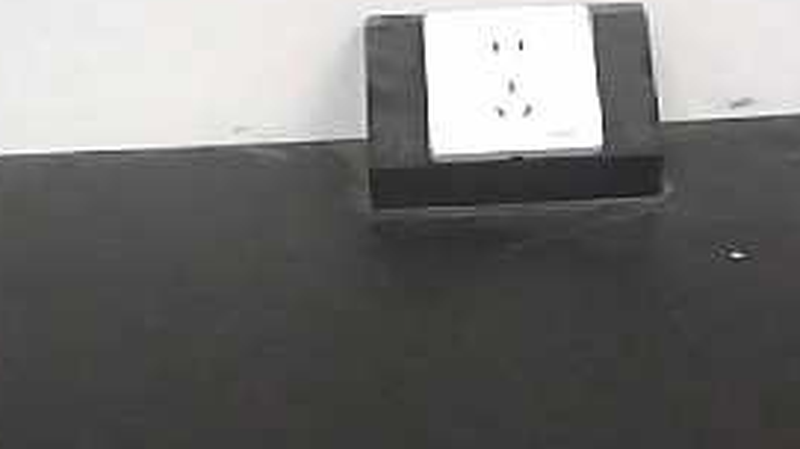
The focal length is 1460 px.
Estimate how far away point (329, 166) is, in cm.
78.1
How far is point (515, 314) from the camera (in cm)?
65.2
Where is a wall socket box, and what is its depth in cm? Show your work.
Location: (497, 104)
Opposite edges: (369, 113), (657, 98)
Span in the image = sqrt((657 - 369)^2 + (113 - 98)^2) = 288 px
Physical span: about 14.6 cm
Depth = focal length * physical span / span in the image = 1460 * 14.6 / 288 = 74.0 cm
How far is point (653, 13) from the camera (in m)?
0.775
